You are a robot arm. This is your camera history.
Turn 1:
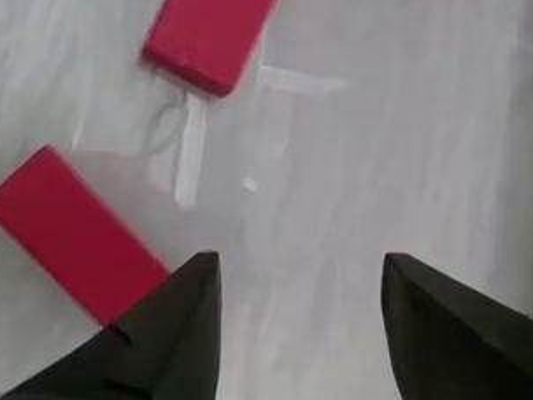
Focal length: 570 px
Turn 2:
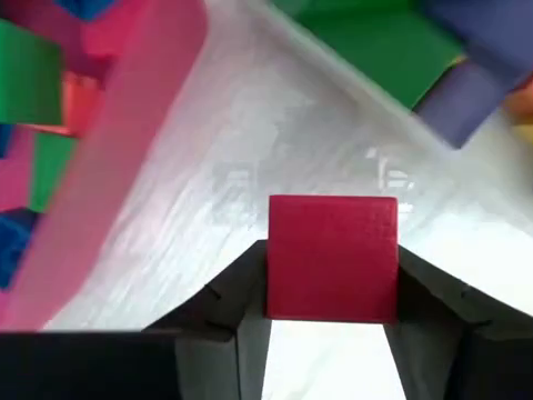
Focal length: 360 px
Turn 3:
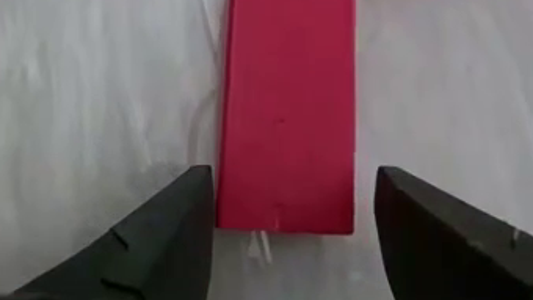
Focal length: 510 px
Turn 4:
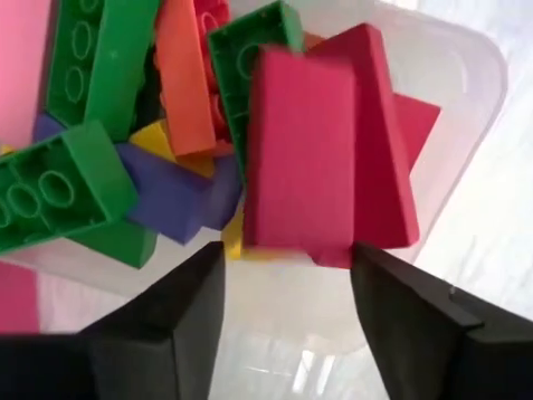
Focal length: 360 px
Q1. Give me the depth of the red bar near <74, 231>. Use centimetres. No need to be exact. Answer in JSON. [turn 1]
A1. {"answer_cm": 16}

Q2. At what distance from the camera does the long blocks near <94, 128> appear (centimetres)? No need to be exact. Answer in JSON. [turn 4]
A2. {"answer_cm": 11}

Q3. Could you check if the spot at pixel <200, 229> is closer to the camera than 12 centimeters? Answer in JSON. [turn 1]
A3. {"answer": false}

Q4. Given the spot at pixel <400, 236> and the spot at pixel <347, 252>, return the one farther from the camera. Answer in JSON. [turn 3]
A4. {"answer": "spot at pixel <347, 252>"}

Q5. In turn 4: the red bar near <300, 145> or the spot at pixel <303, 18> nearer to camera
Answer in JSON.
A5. {"answer": "red bar near <300, 145>"}

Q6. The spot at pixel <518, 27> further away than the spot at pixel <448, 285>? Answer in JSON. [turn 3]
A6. {"answer": true}

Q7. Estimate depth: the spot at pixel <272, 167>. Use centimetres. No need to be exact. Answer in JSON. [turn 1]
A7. {"answer_cm": 20}

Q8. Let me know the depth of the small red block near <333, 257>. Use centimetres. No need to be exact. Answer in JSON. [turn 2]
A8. {"answer_cm": 8}

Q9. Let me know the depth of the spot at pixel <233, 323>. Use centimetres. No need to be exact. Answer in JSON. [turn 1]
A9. {"answer_cm": 19}

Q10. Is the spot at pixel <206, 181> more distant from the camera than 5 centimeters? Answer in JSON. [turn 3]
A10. {"answer": true}

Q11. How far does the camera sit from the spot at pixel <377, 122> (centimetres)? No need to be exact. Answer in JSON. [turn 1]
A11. {"answer_cm": 21}

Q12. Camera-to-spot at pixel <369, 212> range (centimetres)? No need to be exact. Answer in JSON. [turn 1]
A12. {"answer_cm": 21}

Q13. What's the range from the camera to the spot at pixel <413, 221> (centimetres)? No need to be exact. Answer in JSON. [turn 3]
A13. {"answer_cm": 9}

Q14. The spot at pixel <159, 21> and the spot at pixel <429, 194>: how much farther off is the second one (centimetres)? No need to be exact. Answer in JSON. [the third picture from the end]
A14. {"answer_cm": 6}

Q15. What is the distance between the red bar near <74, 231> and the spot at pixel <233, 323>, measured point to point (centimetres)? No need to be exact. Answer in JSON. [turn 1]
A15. {"answer_cm": 6}

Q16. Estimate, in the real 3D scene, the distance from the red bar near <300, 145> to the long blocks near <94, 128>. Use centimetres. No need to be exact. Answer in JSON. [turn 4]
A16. {"answer_cm": 7}

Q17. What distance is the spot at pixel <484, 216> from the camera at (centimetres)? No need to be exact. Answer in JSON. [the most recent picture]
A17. {"answer_cm": 20}

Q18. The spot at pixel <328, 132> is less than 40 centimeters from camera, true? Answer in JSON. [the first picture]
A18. {"answer": true}

